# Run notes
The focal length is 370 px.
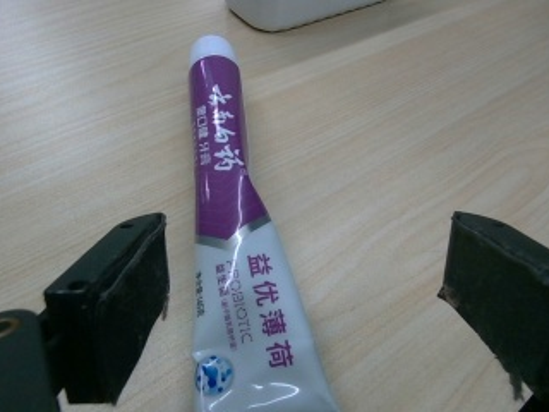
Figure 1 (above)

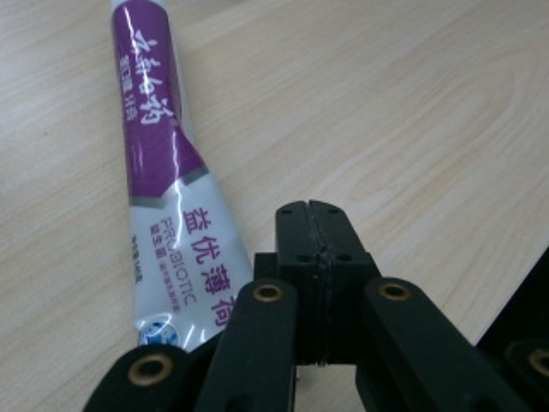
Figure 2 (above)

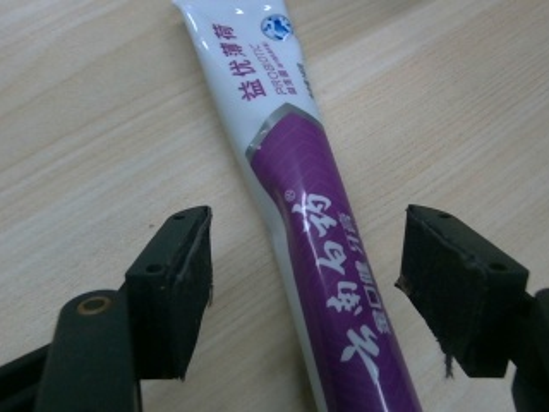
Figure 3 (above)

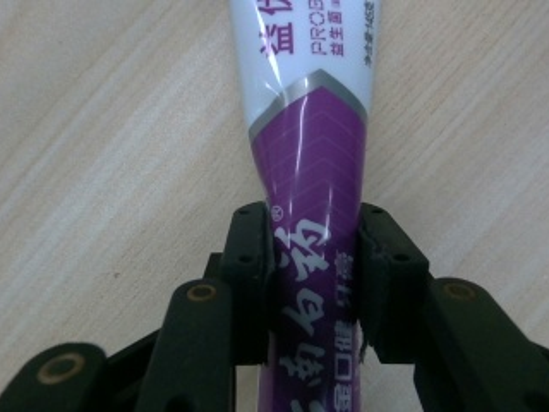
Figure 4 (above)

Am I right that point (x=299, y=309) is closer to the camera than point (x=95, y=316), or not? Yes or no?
yes
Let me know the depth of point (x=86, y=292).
about 11.6cm
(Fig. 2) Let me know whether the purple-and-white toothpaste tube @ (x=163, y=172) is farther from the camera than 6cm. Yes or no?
yes
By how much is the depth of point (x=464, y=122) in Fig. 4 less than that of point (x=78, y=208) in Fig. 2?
3.9cm
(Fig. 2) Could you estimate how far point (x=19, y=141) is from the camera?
about 16.8cm
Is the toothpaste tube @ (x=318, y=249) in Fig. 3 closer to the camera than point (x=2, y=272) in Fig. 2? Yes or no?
yes
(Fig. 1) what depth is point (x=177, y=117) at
about 21.4cm
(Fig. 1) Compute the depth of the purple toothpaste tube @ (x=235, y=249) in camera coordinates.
about 13.5cm
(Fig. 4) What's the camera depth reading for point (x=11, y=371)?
about 11.9cm
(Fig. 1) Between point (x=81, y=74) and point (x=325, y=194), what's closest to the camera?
point (x=325, y=194)
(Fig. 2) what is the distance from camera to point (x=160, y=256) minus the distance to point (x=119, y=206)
about -3.2cm
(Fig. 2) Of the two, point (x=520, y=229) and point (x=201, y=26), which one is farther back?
point (x=201, y=26)
